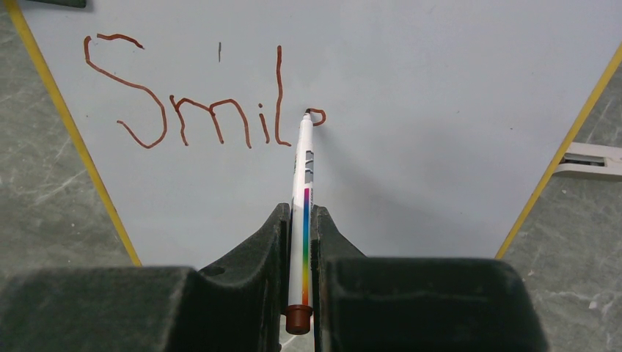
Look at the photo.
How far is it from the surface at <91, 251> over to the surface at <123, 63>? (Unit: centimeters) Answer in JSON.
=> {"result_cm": 24.1}
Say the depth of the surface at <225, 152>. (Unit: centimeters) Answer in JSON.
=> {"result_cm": 22.3}
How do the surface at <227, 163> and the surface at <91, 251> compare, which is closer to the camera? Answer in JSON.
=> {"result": "surface at <227, 163>"}
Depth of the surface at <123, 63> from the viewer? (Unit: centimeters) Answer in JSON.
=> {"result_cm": 18.3}
